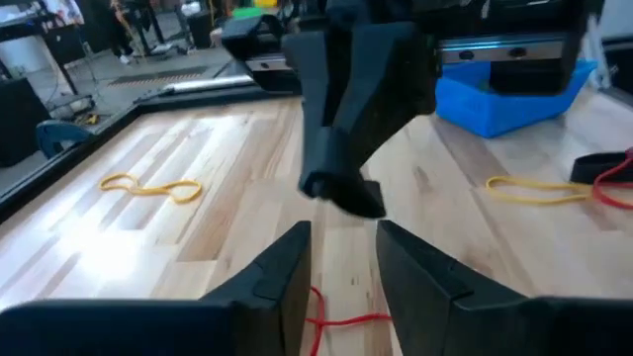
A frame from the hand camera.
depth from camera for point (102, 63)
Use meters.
Close to 5.204 m.
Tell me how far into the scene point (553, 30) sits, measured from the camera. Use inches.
Depth: 5.0 in.
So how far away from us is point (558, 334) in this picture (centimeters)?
It's 3.7 cm away.
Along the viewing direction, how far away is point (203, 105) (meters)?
Close to 0.593 m.
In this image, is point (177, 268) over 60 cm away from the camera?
No
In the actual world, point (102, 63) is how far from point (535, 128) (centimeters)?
That's roughly 642.4 cm.
